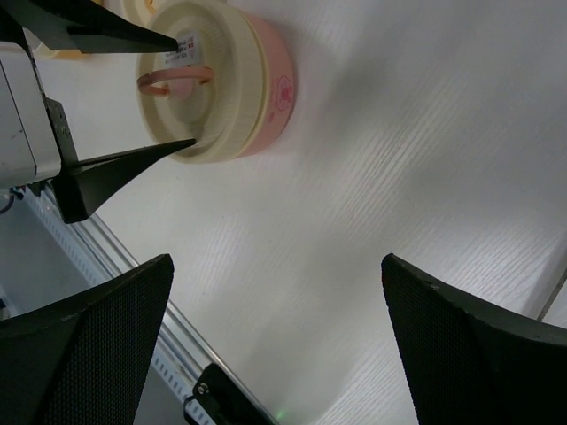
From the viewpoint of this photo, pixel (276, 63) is 0.246 metres away.
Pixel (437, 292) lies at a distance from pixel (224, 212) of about 0.270 metres.
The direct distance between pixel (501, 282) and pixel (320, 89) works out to 0.183 metres.
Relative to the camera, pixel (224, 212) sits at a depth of 0.350 metres.
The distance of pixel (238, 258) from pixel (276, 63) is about 0.191 metres.
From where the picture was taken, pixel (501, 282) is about 0.223 metres away.
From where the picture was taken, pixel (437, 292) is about 0.102 metres away.
